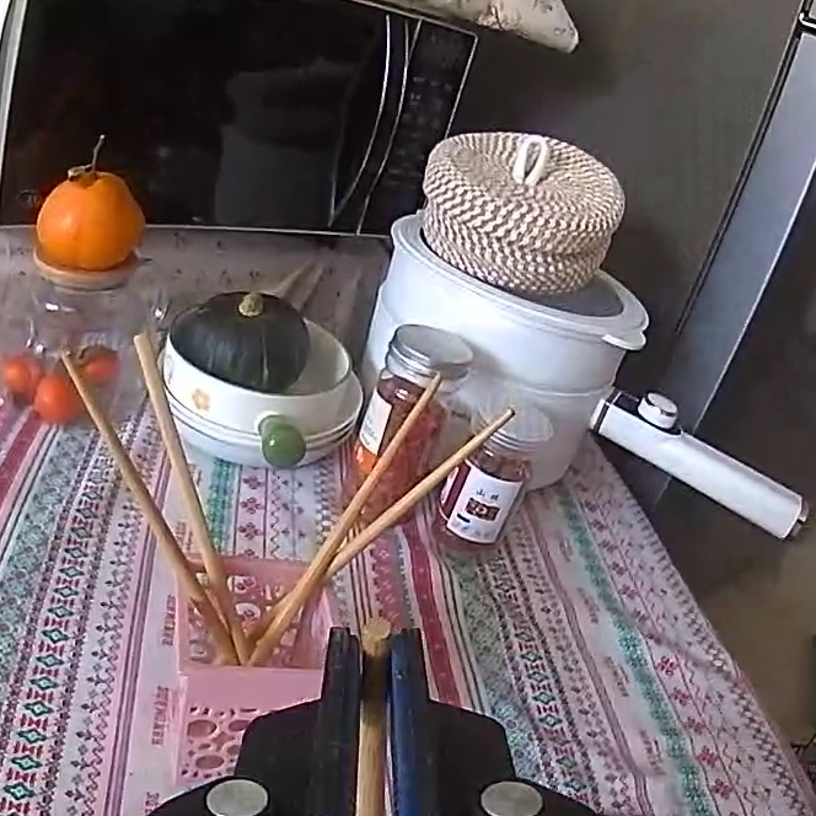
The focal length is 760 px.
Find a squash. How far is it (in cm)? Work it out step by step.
Location: (246, 338)
Endpoints: (183, 318), (307, 357)
Span in pixels = √((307 - 183)² + (357 - 318)²) = 130 px
Actual span ≈ 10.8 cm
Distance from the camera = focal length · actual span / span in pixels = 760 · 10.8 / 130 = 63.1 cm
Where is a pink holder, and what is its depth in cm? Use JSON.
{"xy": [219, 698], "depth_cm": 33.0}
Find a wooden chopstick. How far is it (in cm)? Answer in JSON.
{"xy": [157, 404], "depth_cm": 35.7}
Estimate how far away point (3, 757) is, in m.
0.344
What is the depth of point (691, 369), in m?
0.772
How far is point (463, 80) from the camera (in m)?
0.736
